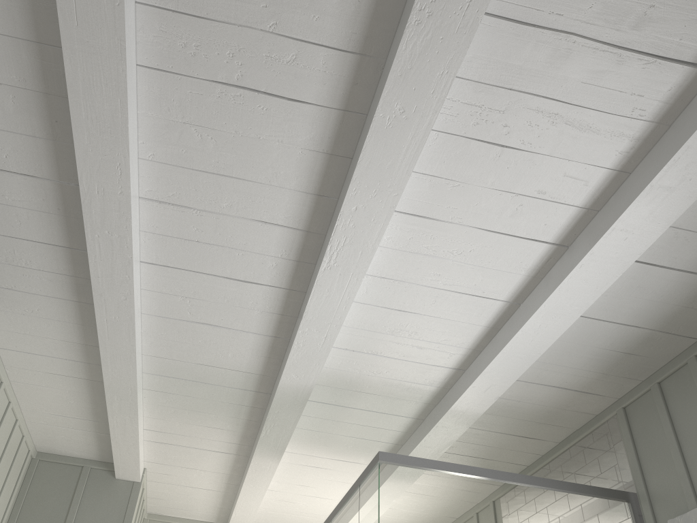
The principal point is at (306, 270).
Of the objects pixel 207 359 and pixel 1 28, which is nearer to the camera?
pixel 1 28

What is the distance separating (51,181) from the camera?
83.0 inches

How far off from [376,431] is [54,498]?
2.21 meters

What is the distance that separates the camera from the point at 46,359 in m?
3.10

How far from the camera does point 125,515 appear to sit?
4.00m

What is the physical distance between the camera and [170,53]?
66.2 inches

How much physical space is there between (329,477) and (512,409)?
1464mm

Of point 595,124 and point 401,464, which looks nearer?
point 595,124

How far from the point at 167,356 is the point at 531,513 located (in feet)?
5.97

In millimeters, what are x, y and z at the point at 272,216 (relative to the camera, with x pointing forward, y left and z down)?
(2152, 121, -196)

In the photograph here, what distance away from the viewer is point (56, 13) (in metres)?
1.62

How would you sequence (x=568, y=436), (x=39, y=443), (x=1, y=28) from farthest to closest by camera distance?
(x=39, y=443), (x=568, y=436), (x=1, y=28)

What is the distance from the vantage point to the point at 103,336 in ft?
8.85

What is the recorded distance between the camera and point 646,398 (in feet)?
9.11

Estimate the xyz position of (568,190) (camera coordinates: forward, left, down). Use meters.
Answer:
(1.95, -0.85, -0.26)

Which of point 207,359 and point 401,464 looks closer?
point 401,464

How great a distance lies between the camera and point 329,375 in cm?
300

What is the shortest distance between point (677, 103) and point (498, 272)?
32.7 inches

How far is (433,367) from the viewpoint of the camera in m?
2.86

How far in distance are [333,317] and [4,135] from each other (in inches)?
53.0

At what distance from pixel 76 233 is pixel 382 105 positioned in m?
1.32

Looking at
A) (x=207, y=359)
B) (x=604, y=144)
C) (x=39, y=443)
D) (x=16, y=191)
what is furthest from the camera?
(x=39, y=443)

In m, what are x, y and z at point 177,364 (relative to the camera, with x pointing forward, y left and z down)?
(3.04, 0.65, 0.47)
